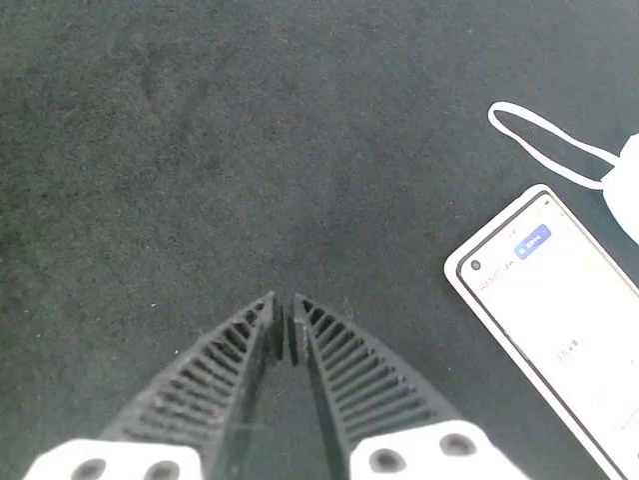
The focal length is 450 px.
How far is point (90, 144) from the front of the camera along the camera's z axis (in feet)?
0.666

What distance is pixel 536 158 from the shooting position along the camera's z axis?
0.770 feet

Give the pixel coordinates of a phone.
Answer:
(560, 310)

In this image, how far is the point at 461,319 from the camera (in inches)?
8.33

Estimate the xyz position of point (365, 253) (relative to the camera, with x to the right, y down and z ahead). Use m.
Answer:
(0.025, 0.008, 0.208)

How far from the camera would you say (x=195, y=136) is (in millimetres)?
210

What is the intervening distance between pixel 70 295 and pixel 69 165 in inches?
2.26

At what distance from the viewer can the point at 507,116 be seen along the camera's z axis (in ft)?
0.778

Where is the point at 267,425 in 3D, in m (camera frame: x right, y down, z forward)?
(-0.019, 0.079, 0.190)

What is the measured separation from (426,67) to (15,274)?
0.215 meters

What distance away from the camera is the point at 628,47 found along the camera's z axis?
10.26 inches

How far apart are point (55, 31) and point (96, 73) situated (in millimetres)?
28

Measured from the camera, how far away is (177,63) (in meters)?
0.215

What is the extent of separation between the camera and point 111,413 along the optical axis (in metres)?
0.184

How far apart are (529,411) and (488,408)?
0.021 metres
